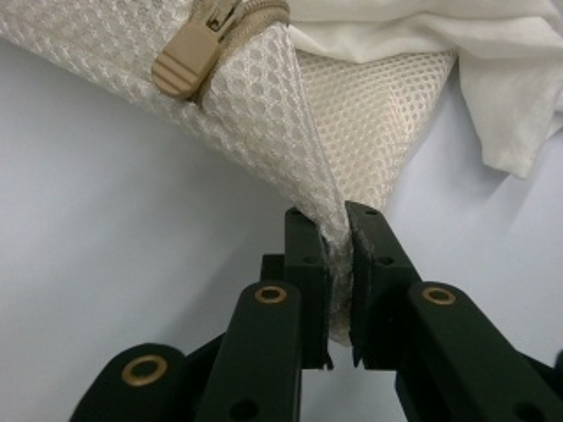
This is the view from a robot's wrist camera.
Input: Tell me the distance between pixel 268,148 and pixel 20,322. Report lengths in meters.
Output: 0.110
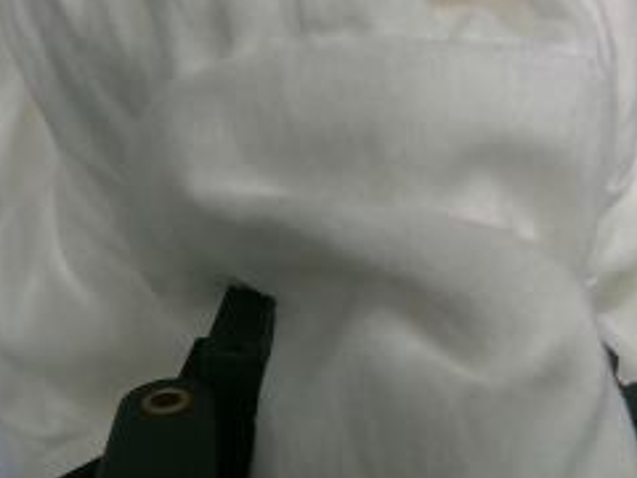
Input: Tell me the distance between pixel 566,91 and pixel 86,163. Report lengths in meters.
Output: 0.088
